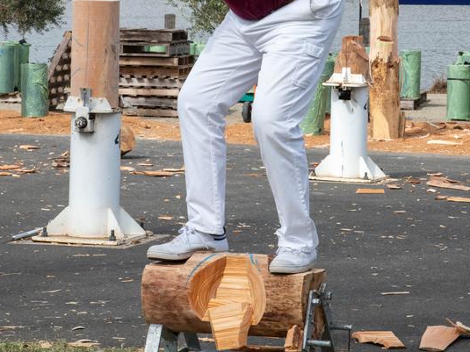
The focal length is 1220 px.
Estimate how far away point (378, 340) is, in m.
5.621
